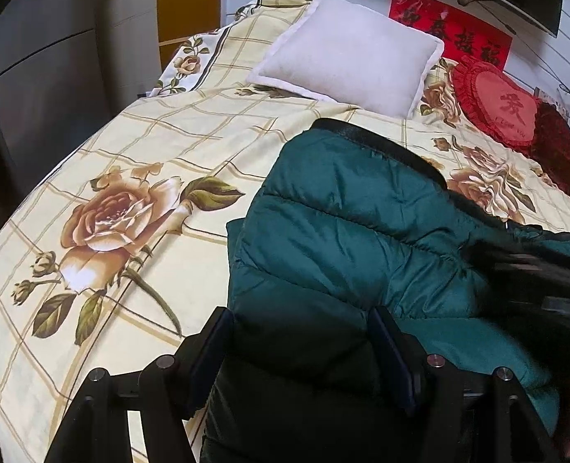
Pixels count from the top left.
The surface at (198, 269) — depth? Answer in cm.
It's roughly 20.1 centimetres from the lens.
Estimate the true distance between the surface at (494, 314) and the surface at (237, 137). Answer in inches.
The distance is about 13.5 inches.
